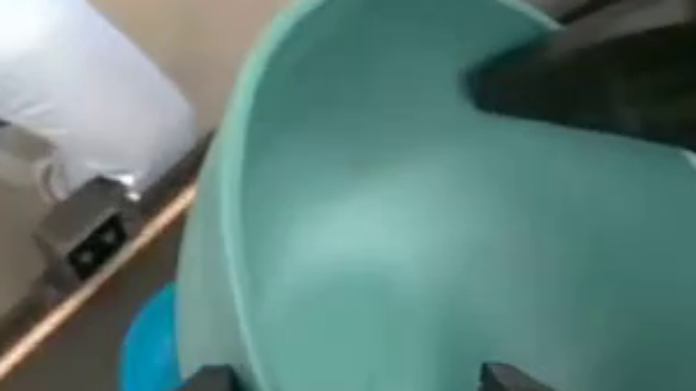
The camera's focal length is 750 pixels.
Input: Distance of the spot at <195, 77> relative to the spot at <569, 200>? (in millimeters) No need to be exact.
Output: Roughly 1281 mm
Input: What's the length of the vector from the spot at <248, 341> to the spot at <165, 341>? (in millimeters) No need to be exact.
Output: Roughly 333 mm
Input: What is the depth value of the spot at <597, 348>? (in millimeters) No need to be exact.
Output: Roughly 209 mm
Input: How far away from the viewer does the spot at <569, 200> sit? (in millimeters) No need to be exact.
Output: Roughly 215 mm
